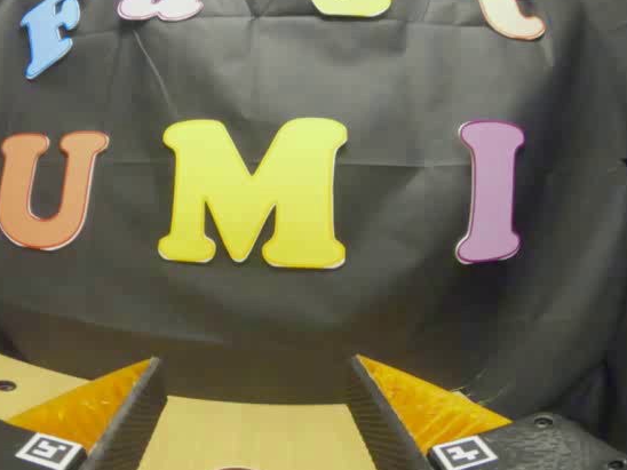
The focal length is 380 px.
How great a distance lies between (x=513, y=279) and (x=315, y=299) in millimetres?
410

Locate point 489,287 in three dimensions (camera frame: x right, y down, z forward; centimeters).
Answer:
(35.5, 12.4, 67.7)

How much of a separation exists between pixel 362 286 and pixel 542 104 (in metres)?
0.604

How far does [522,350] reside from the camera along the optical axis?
69.2cm

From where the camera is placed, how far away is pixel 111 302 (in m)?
0.634

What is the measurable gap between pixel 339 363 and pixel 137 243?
473 mm

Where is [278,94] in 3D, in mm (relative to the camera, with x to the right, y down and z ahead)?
(-62, -309, 667)

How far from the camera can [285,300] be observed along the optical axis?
659 mm

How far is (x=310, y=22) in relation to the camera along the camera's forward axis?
0.683 m

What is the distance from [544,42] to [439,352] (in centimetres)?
85.1

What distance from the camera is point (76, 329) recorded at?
0.628 metres

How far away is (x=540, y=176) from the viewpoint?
26.24 inches

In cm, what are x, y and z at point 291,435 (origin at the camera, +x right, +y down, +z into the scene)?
(-2.6, 42.0, 58.7)

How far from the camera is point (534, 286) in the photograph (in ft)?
2.234

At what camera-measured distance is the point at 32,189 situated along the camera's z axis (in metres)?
0.624

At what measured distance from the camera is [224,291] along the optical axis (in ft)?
2.141

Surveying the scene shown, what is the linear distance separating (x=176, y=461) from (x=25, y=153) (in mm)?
779

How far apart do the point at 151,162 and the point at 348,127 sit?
15.25 inches
